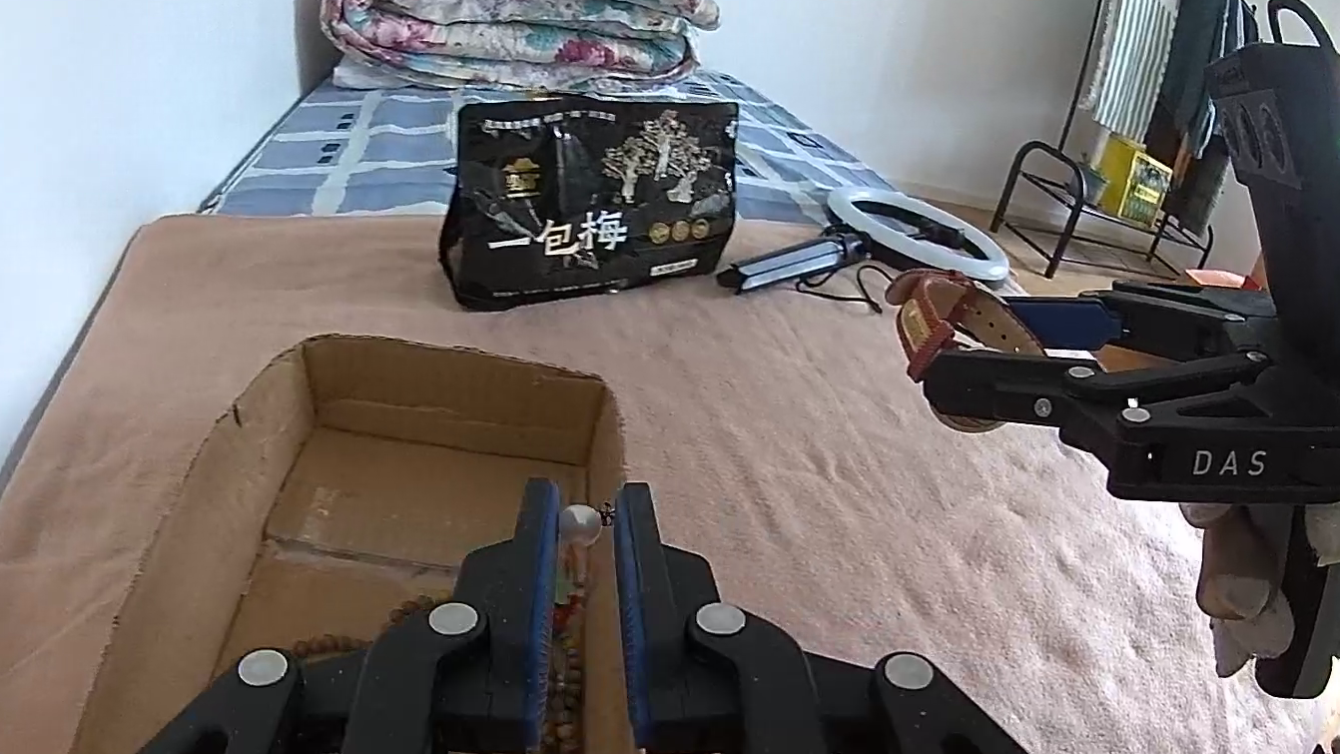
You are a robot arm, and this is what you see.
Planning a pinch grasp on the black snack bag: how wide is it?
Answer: 15.0 centimetres
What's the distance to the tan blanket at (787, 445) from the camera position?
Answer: 36.5 centimetres
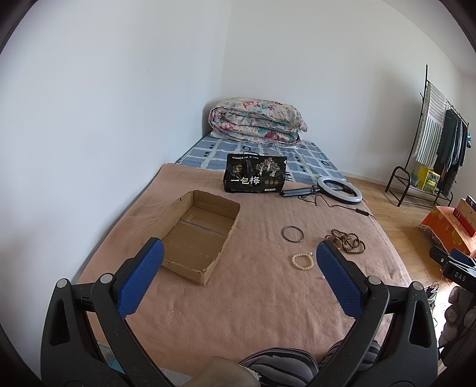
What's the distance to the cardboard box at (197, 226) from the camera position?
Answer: 50.9 centimetres
